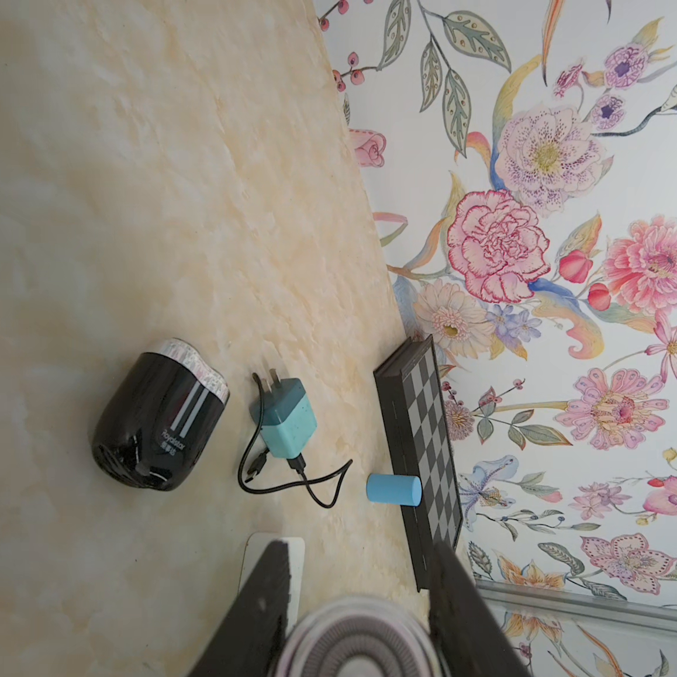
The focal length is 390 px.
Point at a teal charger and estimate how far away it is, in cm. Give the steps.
Pixel: (290, 425)
Endpoints: (270, 388), (302, 450)
Apparent size = sqrt((302 - 270)**2 + (450 - 388)**2) = 70 px
Real size ~ 5.1 cm
Depth = focal length * real size / apparent size = 390 * 5.1 / 70 = 28.4 cm
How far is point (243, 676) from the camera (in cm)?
6.0
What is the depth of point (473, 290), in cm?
58.5
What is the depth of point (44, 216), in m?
0.19
